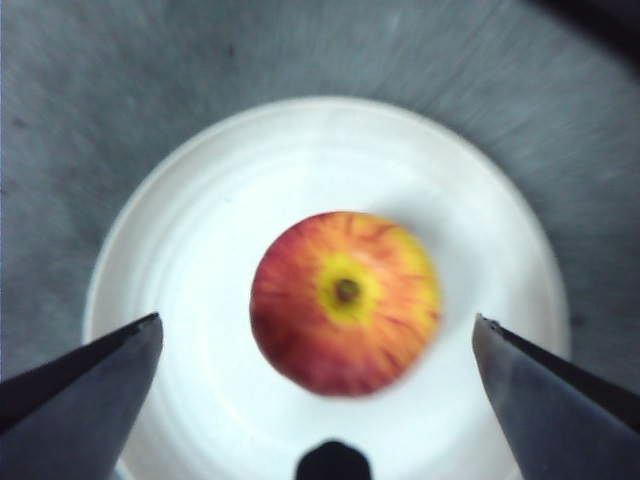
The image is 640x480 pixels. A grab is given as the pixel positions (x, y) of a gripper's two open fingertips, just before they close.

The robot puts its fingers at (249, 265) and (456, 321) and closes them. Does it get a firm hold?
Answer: Yes

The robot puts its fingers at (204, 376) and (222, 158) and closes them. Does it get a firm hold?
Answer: No

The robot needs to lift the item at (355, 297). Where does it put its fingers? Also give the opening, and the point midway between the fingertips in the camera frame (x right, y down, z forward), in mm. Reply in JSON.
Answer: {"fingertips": [[343, 192], [355, 417]], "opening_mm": 85, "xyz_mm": [8, 24, 172]}

